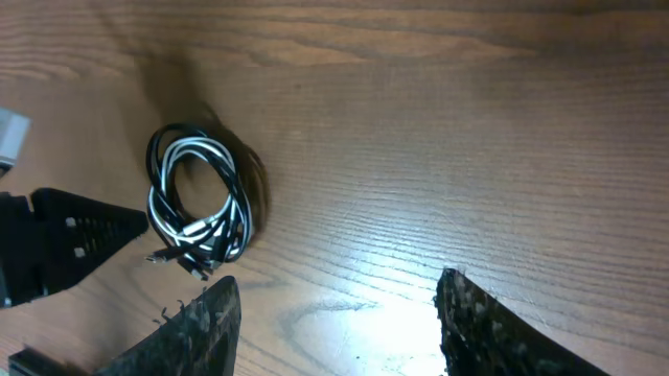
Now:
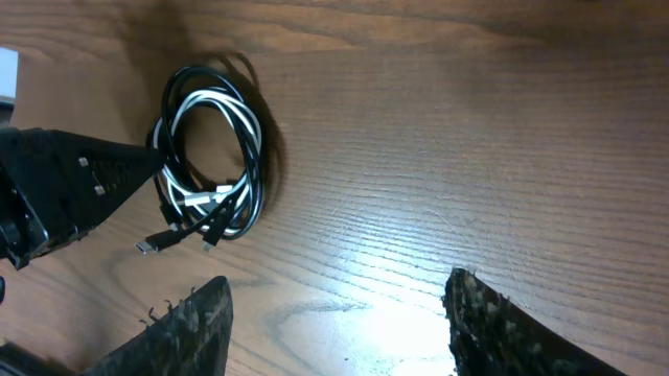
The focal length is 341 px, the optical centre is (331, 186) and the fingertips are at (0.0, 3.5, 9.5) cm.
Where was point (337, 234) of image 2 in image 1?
[348, 235]
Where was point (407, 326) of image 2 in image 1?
[416, 323]
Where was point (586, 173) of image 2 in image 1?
[584, 174]
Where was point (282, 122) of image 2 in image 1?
[296, 130]
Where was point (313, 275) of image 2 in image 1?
[325, 275]
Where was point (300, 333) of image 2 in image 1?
[313, 333]
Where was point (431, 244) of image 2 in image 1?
[438, 244]
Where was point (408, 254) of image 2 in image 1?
[416, 253]
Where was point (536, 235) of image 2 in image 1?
[538, 233]
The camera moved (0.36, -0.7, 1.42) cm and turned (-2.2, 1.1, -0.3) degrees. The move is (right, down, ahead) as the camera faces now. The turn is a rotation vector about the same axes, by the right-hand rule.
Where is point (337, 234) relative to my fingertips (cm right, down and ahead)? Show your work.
Same point in image 1: (348, 235)
Lens distortion: small
With the camera's turn undone = (348, 235) rotated by (2.2, -1.1, 0.3) degrees = (341, 222)
Disparity in y = 222 - 234 = -12 px
Pixels from centre = 222 - 186 = 36 px
Depth = (focal length * move down - pixels from centre * move ahead) / disparity = (341 * (-0.7) - 36 * 1.42) / (-12) = (-238.7 - 51.12) / (-12) = -289.82 / (-12) = 24.2 cm
Right of the camera = (x - centre x) * depth / focal length = (337 - 331) * 24.2 / 341 = 0.4 cm
Down from the camera = (y - centre y) * depth / focal length = (234 - 186) * 24.2 / 341 = 3.4 cm
Offset = (right, down, depth) - fingertips = (0.4, 3.4, 24.2) - (0.0, 3.5, 9.5) = (0.4, -0.1, 14.7) cm
Between the fingers? no
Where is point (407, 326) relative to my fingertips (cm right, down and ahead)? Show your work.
Same point in image 1: (416, 323)
Lens distortion: small
With the camera's turn undone = (416, 323) rotated by (2.2, -1.1, 0.3) degrees = (407, 308)
Disparity in y = 308 - 326 = -18 px
Pixels from centre = 308 - 186 = 122 px
Depth = (focal length * move down - pixels from centre * move ahead) / disparity = (341 * (-0.7) - 122 * 1.42) / (-18) = (-238.7 - 173.24) / (-18) = -411.94 / (-18) = 22.9 cm
Right of the camera = (x - centre x) * depth / focal length = (407 - 331) * 22.9 / 341 = 5.1 cm
Down from the camera = (y - centre y) * depth / focal length = (326 - 186) * 22.9 / 341 = 9.4 cm
Offset = (right, down, depth) - fingertips = (5.1, 9.4, 22.9) - (0.0, 3.5, 9.5) = (5.1, 5.9, 13.4) cm
Between the fingers? no
